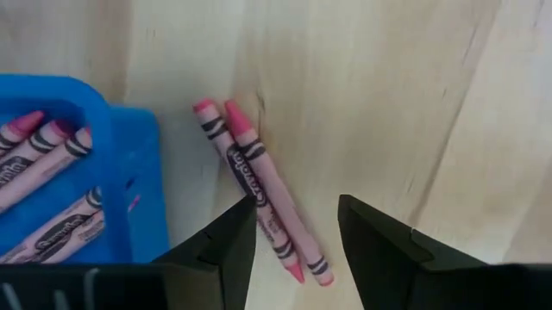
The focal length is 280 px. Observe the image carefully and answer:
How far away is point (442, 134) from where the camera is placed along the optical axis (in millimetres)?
115

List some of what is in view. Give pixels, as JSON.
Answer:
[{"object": "blue tray", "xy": [129, 172]}]

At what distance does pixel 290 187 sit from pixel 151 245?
6.1cm

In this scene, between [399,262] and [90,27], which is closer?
[399,262]

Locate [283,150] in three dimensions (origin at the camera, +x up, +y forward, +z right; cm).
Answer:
(0.2, 11.8, 0.4)

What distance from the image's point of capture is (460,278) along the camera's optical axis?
4.7cm

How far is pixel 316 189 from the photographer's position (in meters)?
0.122

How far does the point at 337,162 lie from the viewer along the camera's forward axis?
0.119 metres

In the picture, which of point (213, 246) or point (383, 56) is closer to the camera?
point (213, 246)

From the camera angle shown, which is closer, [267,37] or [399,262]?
[399,262]

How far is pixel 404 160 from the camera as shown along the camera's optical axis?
0.389 feet

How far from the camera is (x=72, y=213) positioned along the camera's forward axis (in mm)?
117

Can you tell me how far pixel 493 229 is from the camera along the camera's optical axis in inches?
4.99

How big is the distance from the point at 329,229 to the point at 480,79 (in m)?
0.087

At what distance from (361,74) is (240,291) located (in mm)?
88

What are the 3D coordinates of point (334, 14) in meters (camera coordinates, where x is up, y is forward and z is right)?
(0.053, 0.104, 0.022)

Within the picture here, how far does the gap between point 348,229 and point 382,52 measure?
68 millimetres

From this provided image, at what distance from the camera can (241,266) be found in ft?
0.256
